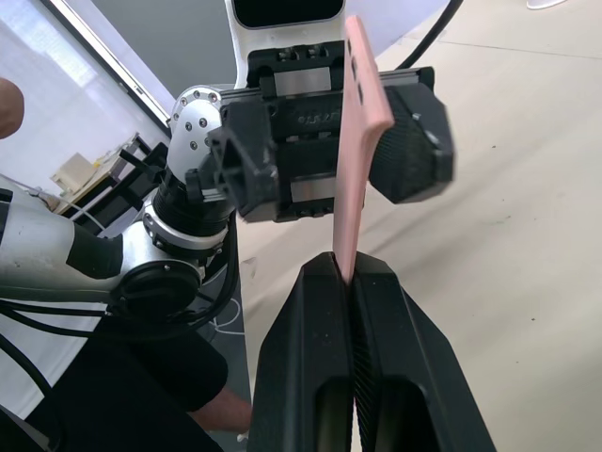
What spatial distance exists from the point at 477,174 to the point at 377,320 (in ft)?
0.92

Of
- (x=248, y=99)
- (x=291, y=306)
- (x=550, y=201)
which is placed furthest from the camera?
(x=550, y=201)

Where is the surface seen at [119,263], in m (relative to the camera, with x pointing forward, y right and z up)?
(0.299, -0.147, -0.031)

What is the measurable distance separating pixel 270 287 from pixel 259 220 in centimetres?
27.1

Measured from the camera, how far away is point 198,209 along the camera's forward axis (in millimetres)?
281

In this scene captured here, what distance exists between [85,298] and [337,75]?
264 millimetres

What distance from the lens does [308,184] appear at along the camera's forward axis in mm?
142

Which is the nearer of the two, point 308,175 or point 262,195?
point 262,195

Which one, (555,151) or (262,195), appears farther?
(555,151)

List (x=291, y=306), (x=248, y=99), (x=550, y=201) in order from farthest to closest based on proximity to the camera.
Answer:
1. (x=550, y=201)
2. (x=248, y=99)
3. (x=291, y=306)

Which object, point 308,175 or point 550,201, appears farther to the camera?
point 550,201

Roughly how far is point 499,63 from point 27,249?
1.591 ft

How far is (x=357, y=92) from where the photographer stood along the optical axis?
0.06 m

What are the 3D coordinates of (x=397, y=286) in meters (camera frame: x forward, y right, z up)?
(0.072, 0.019, -0.012)

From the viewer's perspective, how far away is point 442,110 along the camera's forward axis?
0.08 m

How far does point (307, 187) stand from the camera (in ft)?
0.47

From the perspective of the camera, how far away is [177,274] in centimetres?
30.4

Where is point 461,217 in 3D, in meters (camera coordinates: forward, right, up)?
(0.282, 0.121, 0.006)

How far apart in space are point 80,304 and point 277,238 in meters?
0.20

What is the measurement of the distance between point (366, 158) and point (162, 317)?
31.5 cm

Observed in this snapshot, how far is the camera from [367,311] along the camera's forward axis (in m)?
0.07

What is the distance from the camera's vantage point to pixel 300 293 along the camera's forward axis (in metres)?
0.07

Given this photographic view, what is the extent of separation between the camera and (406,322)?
65mm
